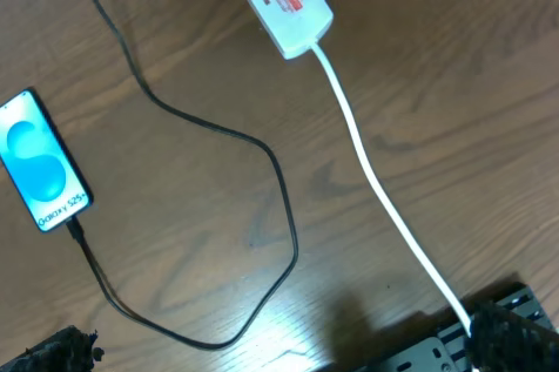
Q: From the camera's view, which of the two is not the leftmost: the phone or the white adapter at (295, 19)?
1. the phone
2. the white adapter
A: 2
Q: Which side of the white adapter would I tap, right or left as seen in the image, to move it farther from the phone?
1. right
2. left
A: 2
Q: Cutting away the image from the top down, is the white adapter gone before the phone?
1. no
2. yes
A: 2
